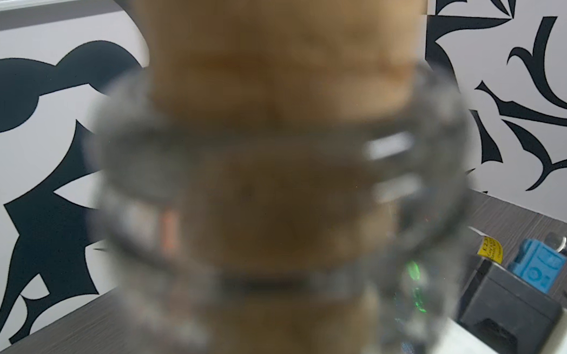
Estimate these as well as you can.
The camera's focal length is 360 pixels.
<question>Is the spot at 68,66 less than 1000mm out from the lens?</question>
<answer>Yep.</answer>
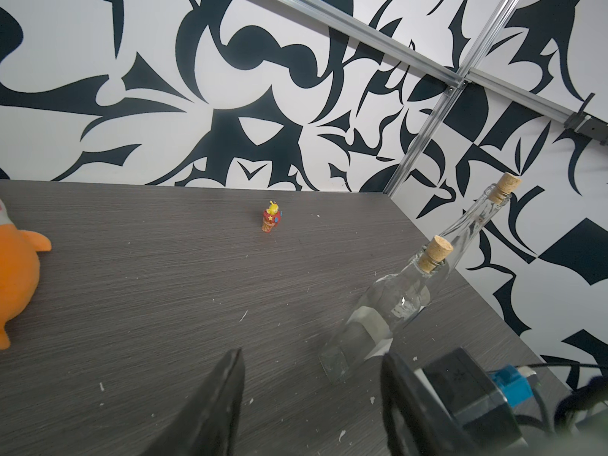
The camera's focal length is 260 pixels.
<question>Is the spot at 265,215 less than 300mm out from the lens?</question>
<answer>Nope.</answer>
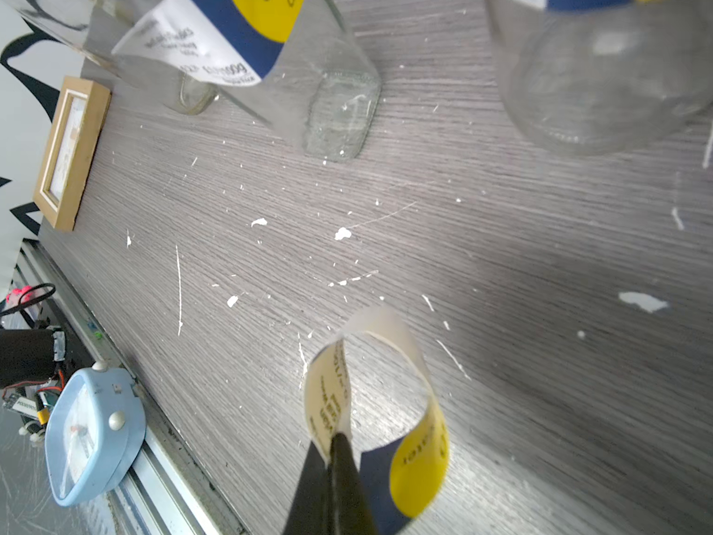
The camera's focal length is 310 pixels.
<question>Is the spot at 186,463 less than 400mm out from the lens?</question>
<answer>Yep.</answer>
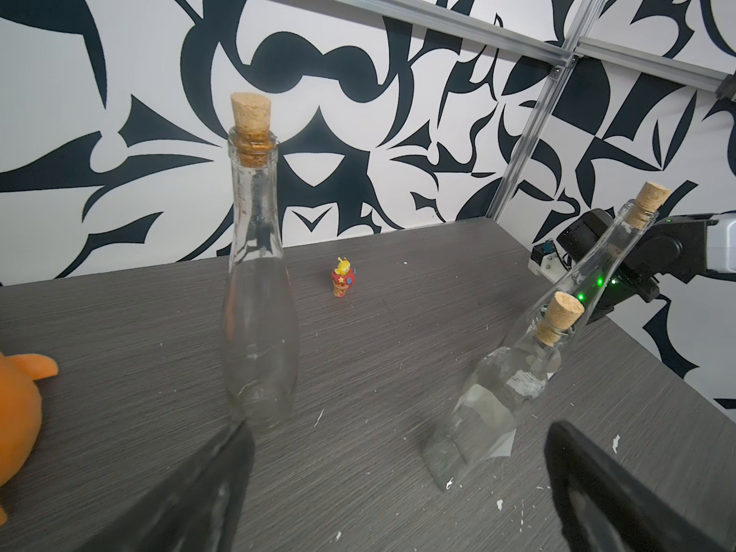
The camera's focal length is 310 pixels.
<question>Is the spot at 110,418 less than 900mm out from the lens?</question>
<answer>Yep.</answer>
